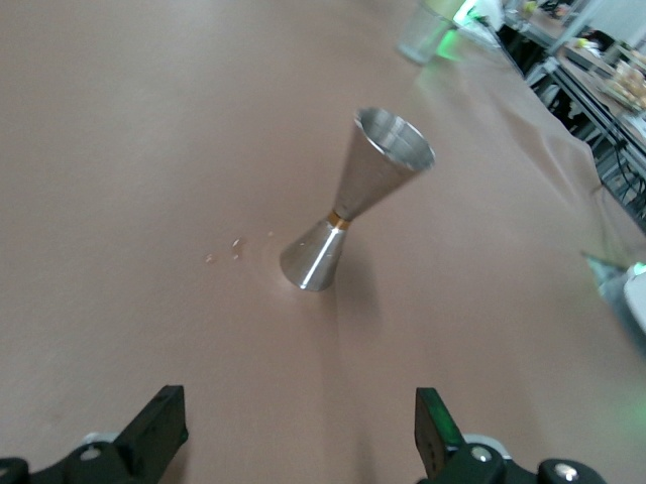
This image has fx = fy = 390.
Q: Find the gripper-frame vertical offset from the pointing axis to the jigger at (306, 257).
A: The up/down move of the end effector in its own frame that lines it up with the jigger at (306, 257) is 4.6 cm up.
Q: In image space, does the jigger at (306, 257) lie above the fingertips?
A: Yes.
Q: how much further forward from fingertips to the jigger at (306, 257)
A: For the fingertips to be even with the jigger at (306, 257), the arm must advance 10.4 cm.
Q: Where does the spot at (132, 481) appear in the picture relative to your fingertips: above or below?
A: The spot at (132, 481) appears below the fingertips in the picture.
